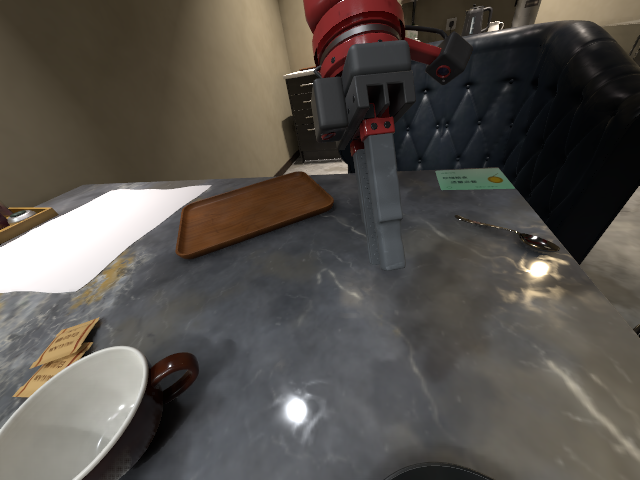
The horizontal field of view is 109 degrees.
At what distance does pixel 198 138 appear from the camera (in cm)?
150.6

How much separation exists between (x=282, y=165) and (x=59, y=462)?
271.8cm

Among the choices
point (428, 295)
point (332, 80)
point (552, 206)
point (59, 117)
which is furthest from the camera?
point (59, 117)

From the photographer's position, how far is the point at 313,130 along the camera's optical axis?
8.553ft

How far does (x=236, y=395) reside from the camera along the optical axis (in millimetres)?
233

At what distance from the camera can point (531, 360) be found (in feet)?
0.72

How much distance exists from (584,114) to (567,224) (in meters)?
0.31

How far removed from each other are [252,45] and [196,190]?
2.08m

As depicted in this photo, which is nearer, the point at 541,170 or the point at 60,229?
the point at 60,229

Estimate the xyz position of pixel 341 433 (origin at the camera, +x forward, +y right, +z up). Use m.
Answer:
(0.198, 0.018, -0.165)

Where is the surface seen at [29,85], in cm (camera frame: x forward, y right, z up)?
(79.9, -100.2, 53.3)

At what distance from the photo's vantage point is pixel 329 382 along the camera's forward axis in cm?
23.0

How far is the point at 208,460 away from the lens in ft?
0.65

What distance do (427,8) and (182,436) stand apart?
3317 mm

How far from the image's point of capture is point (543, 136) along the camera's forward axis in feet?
2.72

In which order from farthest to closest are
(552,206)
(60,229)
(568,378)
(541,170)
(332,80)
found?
(541,170) > (552,206) > (60,229) > (568,378) > (332,80)

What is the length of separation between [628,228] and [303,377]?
2039 millimetres

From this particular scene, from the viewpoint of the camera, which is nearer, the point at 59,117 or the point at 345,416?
the point at 345,416

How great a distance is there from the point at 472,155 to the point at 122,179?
5.619ft

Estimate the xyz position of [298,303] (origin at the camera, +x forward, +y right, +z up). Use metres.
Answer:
(0.311, -0.029, -0.085)

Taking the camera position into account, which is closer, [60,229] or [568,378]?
[568,378]

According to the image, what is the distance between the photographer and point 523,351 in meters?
0.23

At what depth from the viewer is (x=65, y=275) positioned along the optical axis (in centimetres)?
44.2
